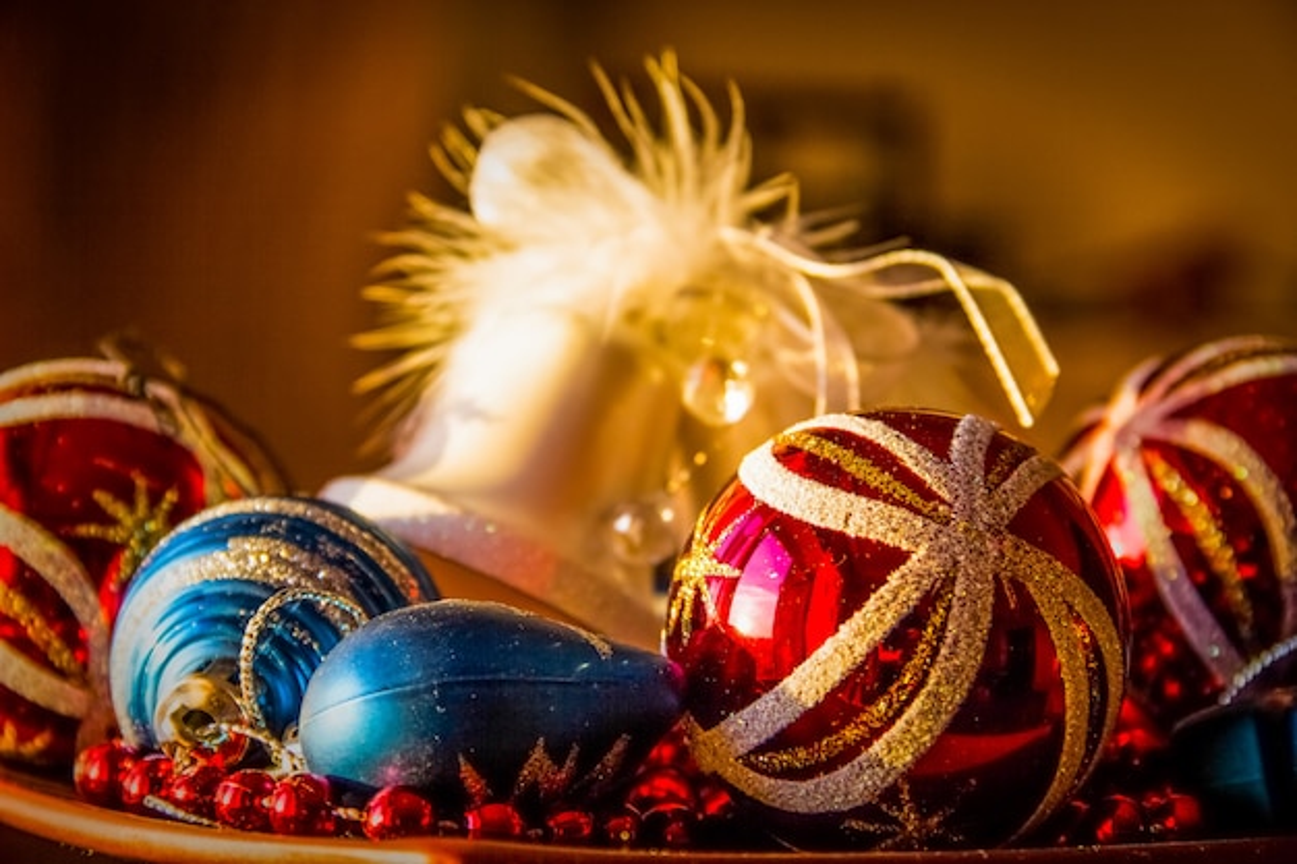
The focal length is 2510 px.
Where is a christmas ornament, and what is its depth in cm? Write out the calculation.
Position in the image: (635, 347)
Opposite edges: (324, 490), (1007, 284)
Size in the image = sqrt((1007 - 324)**2 + (490 - 284)**2) = 713 px
Actual size ~ 14.7 cm
Distance = focal length * actual size / size in the image = 2510 * 14.7 / 713 = 51.7 cm
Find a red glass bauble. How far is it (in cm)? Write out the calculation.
Position in the image: (898, 635)
Opposite edges: (674, 577), (1121, 684)
Size in the image = sqrt((1121 - 674)**2 + (684 - 577)**2) = 460 px
Actual size ~ 6.7 cm
Distance = focal length * actual size / size in the image = 2510 * 6.7 / 460 = 36.6 cm
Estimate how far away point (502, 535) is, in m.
0.476
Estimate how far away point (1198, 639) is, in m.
0.431
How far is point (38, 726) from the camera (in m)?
0.433
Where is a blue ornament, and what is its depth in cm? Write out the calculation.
Position in the image: (485, 707)
Opposite edges: (303, 703), (676, 707)
Size in the image = sqrt((676 - 303)**2 + (707 - 703)**2) = 373 px
Actual size ~ 5.4 cm
Distance = focal length * actual size / size in the image = 2510 * 5.4 / 373 = 36.3 cm
